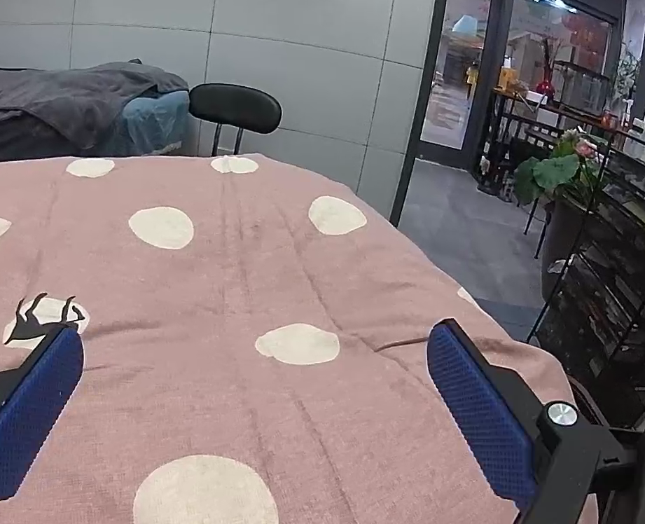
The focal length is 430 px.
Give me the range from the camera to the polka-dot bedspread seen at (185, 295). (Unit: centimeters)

I'd say 37.2 centimeters.

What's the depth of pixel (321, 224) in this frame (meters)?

That's 0.471 meters.

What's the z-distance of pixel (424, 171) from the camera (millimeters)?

It's roughly 4177 millimeters from the lens.

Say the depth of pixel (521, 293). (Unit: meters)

Roughly 2.274 meters from the viewpoint.

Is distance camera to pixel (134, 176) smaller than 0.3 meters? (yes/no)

No.

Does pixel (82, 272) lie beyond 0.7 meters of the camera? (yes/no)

No.

